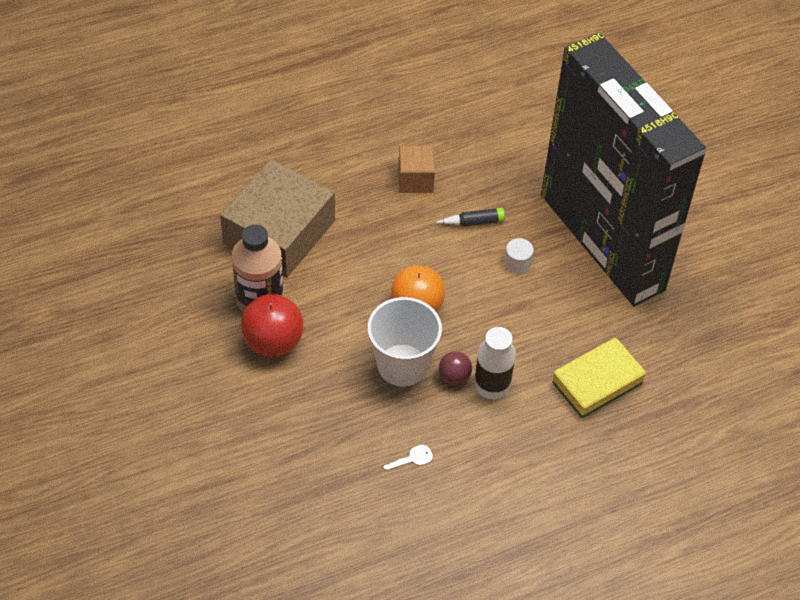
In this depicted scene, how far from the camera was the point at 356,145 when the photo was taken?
208.1 centimetres

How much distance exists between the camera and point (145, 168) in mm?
2048

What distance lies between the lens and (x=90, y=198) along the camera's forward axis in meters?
2.017

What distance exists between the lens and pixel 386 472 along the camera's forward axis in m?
1.800

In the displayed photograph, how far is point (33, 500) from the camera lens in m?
1.767

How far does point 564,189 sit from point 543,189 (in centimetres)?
5.7

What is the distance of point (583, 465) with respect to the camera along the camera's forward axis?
1.813 m

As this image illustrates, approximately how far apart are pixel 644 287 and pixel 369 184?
15.10 inches

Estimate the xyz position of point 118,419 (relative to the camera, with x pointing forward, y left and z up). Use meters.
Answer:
(1.830, 0.326, -0.139)

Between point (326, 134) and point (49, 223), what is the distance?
0.379 m

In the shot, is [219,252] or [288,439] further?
[219,252]

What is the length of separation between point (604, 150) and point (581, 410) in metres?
0.304

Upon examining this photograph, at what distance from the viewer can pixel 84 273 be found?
194.9 centimetres

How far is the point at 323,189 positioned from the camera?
1.960 metres

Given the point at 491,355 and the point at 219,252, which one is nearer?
the point at 491,355

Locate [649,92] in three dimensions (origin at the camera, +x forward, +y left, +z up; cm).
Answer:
(178.1, -28.1, 23.4)

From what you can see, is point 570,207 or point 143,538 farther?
point 570,207

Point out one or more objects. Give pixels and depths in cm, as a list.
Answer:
- cylinder [518,256]: 194.4 cm
- cup [404,338]: 188.9 cm
